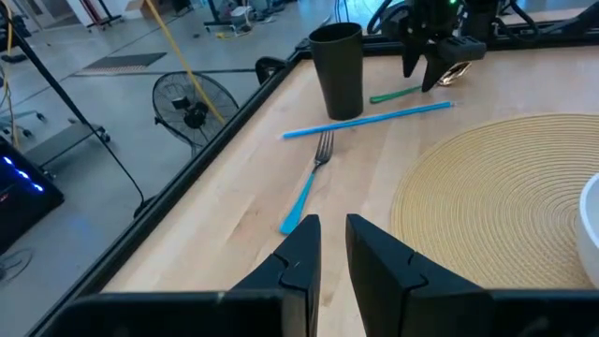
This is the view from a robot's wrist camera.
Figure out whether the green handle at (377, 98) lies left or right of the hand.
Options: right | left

right

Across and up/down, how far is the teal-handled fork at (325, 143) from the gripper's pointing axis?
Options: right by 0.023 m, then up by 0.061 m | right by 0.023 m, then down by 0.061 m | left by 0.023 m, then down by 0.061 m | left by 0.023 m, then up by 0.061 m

right by 0.023 m, then down by 0.061 m

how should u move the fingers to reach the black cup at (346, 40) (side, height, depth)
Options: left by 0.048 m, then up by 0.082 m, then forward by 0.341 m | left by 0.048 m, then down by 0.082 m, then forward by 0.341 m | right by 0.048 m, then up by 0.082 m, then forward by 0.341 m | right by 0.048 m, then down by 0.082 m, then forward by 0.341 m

right by 0.048 m, then up by 0.082 m, then forward by 0.341 m

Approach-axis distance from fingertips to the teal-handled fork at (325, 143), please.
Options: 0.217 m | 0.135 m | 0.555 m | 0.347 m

0.347 m

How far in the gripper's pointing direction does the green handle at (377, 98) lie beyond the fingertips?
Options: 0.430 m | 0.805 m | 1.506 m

0.430 m

